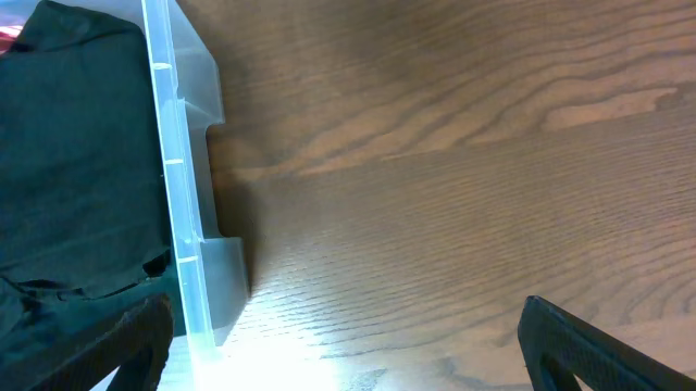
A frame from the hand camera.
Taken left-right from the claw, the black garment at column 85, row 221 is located 0.176 metres to the left.
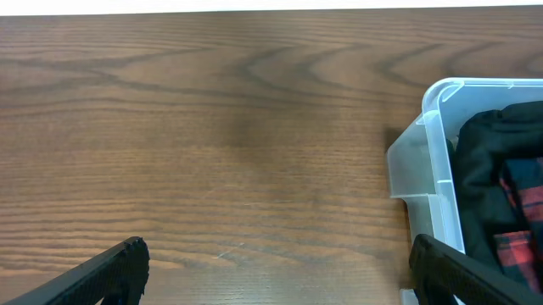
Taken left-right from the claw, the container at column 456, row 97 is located 0.161 metres to the right.
